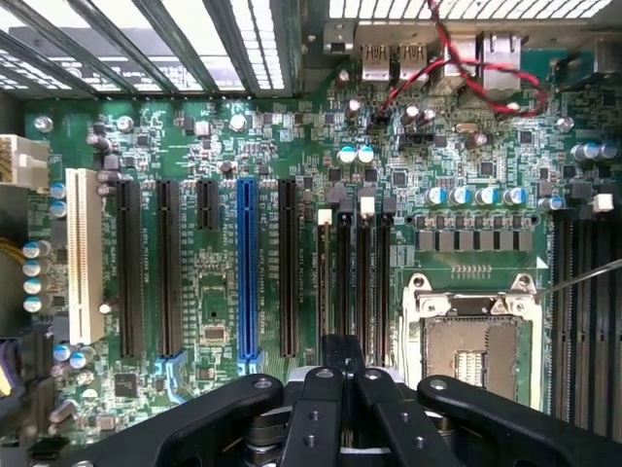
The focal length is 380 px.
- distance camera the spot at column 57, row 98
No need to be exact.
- 196 millimetres.
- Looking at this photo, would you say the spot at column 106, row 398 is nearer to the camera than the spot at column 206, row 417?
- No.
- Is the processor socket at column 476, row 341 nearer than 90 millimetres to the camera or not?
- No.
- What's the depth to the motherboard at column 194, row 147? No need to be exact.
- 198 millimetres.
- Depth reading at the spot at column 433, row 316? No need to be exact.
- 199 millimetres.
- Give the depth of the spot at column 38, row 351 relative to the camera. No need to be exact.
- 187 millimetres.
